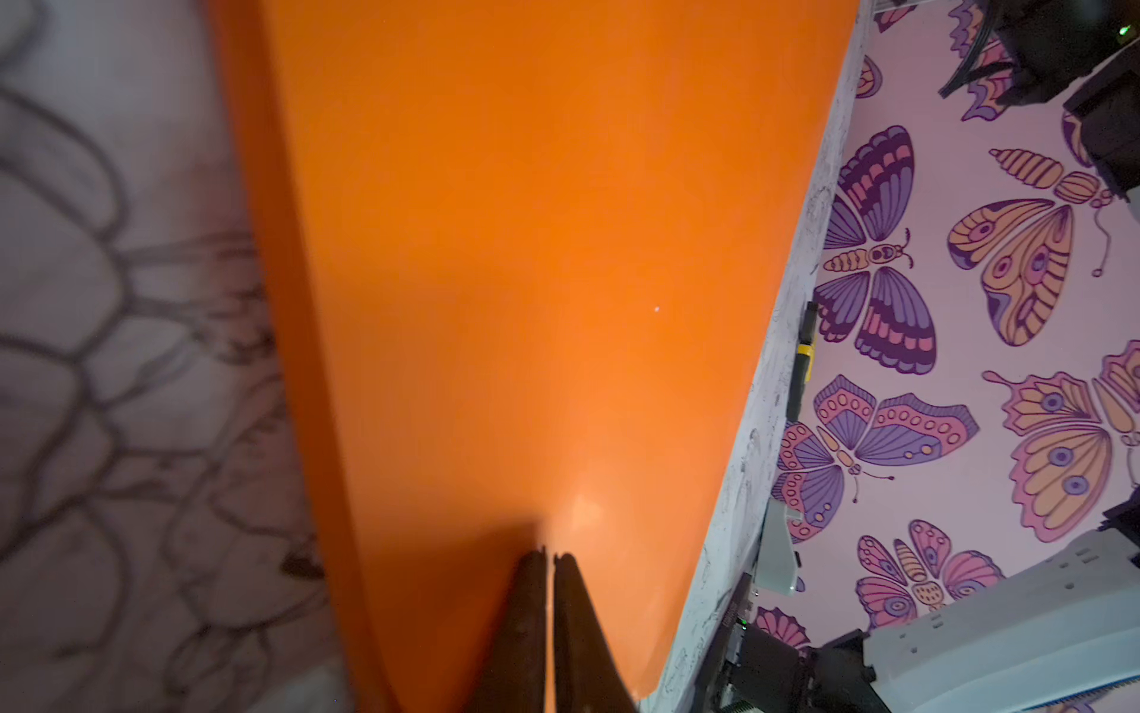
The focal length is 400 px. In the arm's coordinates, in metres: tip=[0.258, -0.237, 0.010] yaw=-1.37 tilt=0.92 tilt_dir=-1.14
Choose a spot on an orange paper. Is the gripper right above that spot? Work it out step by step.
Orange paper: pixel (524, 278)
Going straight down, the gripper lands at: (539, 576)
Gap right in the picture ≈ -0.007 m
Gap up in the picture ≈ 0.067 m
Picture right, in the arm's axes = (cos(yaw), sin(yaw)) = (cos(-1.37), sin(-1.37)) = (0.199, -0.980)
Picture up, in the arm's axes = (-sin(yaw), cos(yaw)) = (0.980, 0.199)
Move = gap right * picture right + gap up * picture up = -0.007 * (0.199, -0.980) + 0.067 * (0.980, 0.199) = (0.064, 0.020) m
New position = tip + move = (0.258, -0.237) + (0.064, 0.020) = (0.322, -0.217) m
Length of the move = sqrt(0.064^2 + 0.020^2) = 0.067 m
Lined up (within 0.02 m)? 0.067 >= 0.02, so no
